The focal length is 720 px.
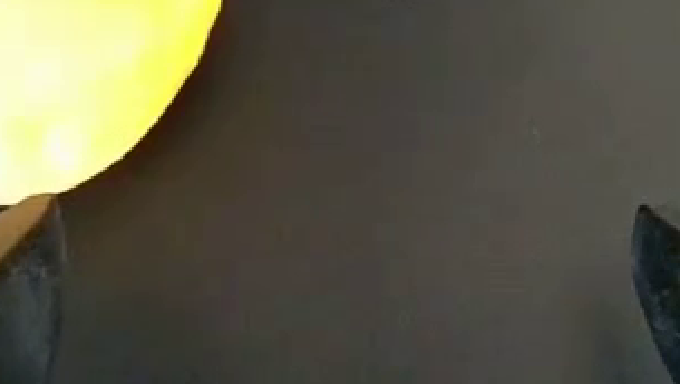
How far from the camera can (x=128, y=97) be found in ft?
0.399

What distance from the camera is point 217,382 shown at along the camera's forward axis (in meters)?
0.134

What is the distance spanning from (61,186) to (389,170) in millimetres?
62

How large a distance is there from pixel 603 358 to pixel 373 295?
1.61 inches

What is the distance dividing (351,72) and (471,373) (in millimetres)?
65

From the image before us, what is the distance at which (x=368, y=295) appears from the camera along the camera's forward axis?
0.136m

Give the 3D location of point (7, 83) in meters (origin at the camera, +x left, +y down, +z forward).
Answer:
(0.053, -0.017, 0.112)

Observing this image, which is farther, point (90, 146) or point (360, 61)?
point (360, 61)

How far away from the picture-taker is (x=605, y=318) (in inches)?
5.14

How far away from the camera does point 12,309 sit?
0.280 feet

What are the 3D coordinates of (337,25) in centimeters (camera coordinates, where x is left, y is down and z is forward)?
(0.1, -3.7, 15.8)

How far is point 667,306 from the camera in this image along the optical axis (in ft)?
0.345

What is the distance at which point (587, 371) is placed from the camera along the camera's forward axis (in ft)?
0.420

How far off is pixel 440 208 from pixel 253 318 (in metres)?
0.041

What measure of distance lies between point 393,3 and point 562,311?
73 mm

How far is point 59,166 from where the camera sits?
121mm

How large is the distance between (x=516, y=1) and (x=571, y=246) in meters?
0.055

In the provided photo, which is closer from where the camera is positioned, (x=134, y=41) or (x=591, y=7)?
(x=134, y=41)

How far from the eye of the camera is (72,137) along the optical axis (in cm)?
12.0

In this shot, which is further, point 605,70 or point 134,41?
point 605,70

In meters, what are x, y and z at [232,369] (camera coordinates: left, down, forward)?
(0.020, 0.032, 0.134)
